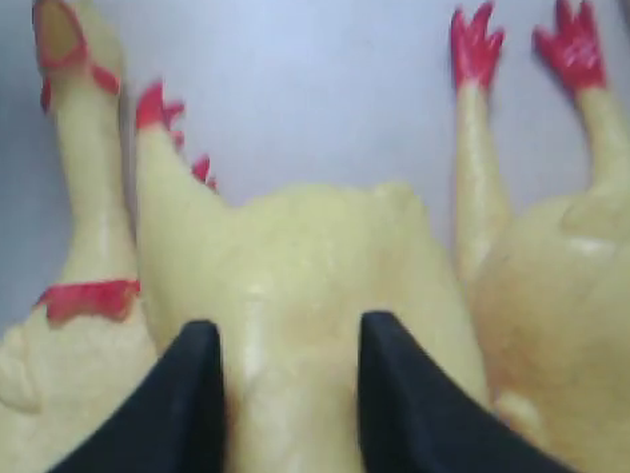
> The spot at pixel <567, 88> — depth (centimeters)?
approximately 31 centimeters
> Check which of the spot at pixel <20, 257> and the spot at pixel <401, 386> is farther from the camera.
the spot at pixel <20, 257>
> Out of the spot at pixel <495, 28> and the spot at pixel <435, 386>, which is closer in?
the spot at pixel <435, 386>
> I need the actual distance from the spot at pixel <20, 257> to the spot at pixel <195, 46>, not the on-screen one. [centimeters]
approximately 13 centimeters
> If I'm looking through this camera, how far away is the spot at pixel <195, 46> (centimeters)?
approximately 32 centimeters
> Looking at this photo, what's the depth of the spot at pixel <31, 179> (centimeters)?
approximately 31 centimeters
